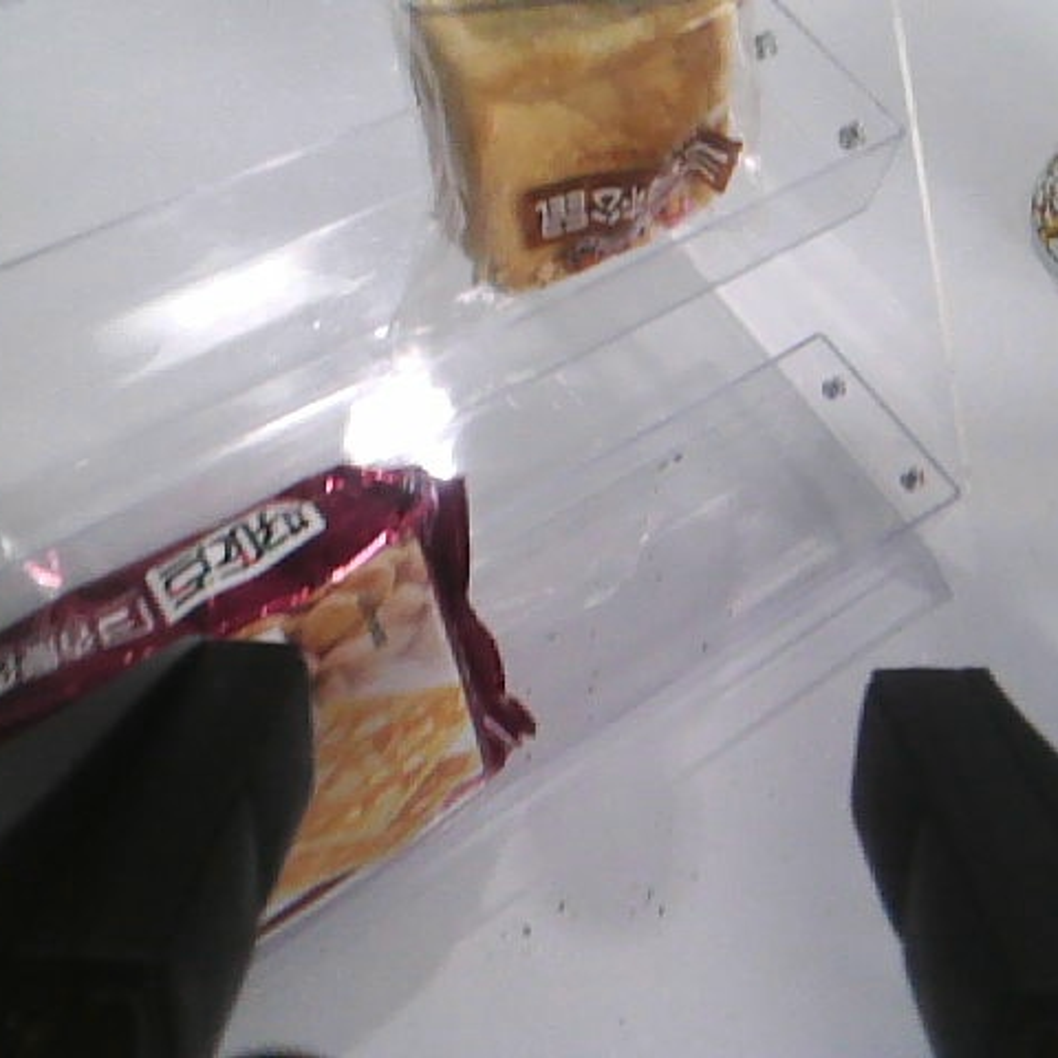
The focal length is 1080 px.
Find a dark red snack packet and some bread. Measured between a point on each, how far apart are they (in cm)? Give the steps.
Dark red snack packet: at (373, 697), depth ≈ 26.6 cm
Bread: at (569, 133), depth ≈ 26.4 cm
Offset across the image ≈ 14.6 cm
Depth offset = 26.6 - 26.4 = 0.2 cm
Straight-line distance = √(offset across the image² + depth offset²) = √(14.6² + 0.2²) = 14.6 cm
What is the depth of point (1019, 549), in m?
0.405
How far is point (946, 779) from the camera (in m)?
0.091
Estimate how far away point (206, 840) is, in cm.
8.1
